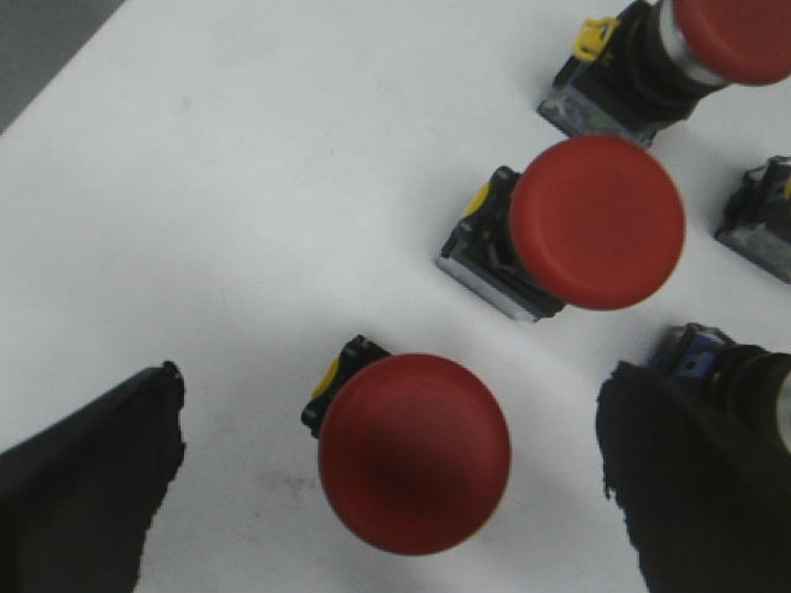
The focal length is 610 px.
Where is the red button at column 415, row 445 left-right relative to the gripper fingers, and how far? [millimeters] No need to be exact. right: 4 mm
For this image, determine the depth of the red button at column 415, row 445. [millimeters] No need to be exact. about 119 mm
